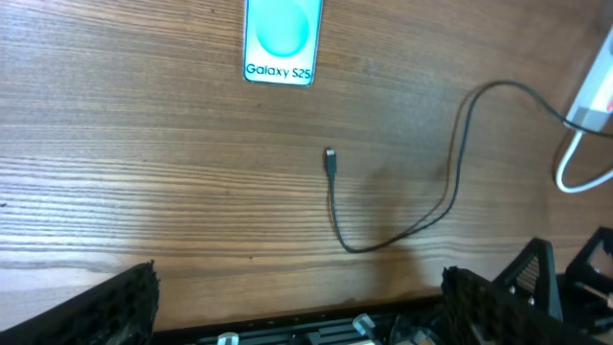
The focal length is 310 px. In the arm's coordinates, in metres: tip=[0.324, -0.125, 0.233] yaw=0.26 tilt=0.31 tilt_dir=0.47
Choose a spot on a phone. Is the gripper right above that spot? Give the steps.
Phone: pixel (282, 20)
Spot straight below the gripper: (234, 116)
Gap right in the picture ≈ 0.048 m
Gap up in the picture ≈ 0.089 m
Picture right, in the arm's axes = (cos(yaw), sin(yaw)) = (cos(0.26), sin(0.26)) = (0.966, 0.257)
Picture up, in the arm's axes = (-sin(yaw), cos(yaw)) = (-0.257, 0.966)
Move = gap right × picture right + gap up × picture up = 0.048 × (0.966, 0.257) + 0.089 × (-0.257, 0.966) = (0.023, 0.098) m
New position = tip + move = (0.324, -0.125) + (0.023, 0.098) = (0.347, -0.027) m
Length of the move = √(0.023² + 0.098²) = 0.101 m
Lined up (within 0.02 m)? 0.101 ≥ 0.02, so no
